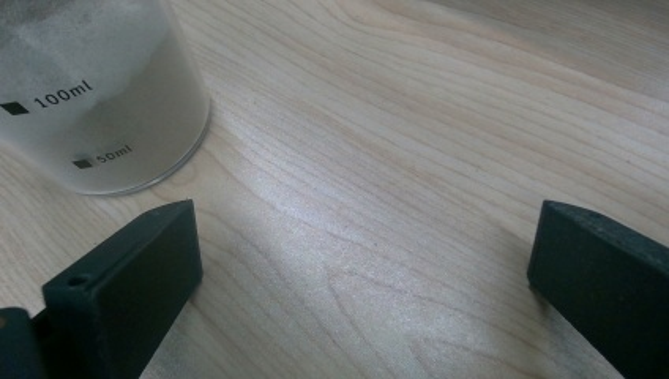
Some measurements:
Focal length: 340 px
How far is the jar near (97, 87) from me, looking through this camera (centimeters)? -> 6.8
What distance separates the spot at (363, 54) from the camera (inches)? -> 4.9
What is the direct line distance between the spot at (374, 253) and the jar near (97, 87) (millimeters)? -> 71
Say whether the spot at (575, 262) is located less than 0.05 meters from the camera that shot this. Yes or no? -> No
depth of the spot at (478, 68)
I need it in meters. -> 0.120
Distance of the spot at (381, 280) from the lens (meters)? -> 0.085
